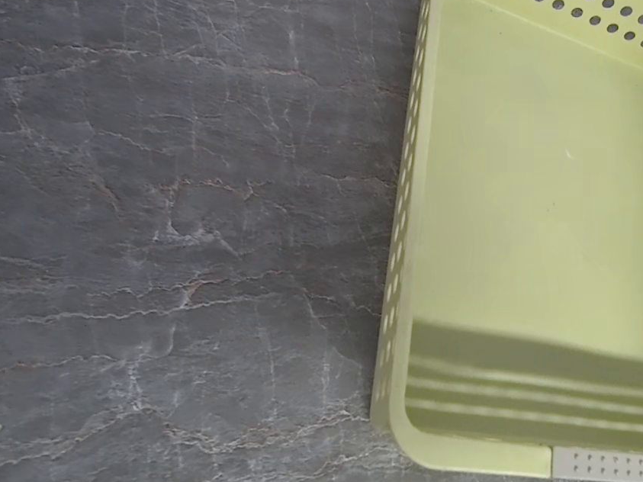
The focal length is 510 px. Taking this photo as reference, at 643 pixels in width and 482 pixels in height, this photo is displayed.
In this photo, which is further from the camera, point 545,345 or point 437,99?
point 437,99

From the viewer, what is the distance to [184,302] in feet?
0.880

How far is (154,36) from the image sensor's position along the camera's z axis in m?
0.309

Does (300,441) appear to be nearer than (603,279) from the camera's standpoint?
Yes

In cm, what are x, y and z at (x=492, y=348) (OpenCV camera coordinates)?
(9.3, 5.6, 27.1)

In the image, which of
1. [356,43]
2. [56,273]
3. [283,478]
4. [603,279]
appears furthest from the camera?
[356,43]

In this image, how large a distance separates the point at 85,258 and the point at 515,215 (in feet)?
0.705

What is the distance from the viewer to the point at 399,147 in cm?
30.6

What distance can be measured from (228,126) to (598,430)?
256 mm

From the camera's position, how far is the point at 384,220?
292mm

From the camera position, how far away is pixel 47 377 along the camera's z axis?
0.835 feet

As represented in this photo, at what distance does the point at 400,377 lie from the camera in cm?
18.2

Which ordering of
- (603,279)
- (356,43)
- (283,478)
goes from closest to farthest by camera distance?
(283,478) → (603,279) → (356,43)

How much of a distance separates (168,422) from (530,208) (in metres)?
0.216

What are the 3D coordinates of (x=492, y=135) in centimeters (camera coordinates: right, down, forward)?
(10.6, -6.3, 31.2)

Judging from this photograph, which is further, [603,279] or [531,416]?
[603,279]

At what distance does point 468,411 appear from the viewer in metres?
0.260

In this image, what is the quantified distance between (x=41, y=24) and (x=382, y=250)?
0.184 meters

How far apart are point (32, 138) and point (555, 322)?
0.269 metres

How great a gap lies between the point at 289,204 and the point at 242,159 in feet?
0.101

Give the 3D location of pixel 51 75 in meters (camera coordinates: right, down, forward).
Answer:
(-0.115, -0.069, 0.296)

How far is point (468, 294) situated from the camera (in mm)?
279

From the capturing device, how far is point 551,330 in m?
0.278
